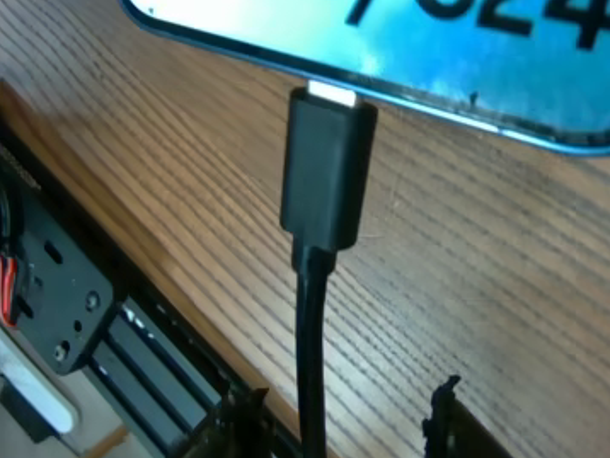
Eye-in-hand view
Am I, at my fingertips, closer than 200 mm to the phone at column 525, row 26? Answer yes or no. Yes.
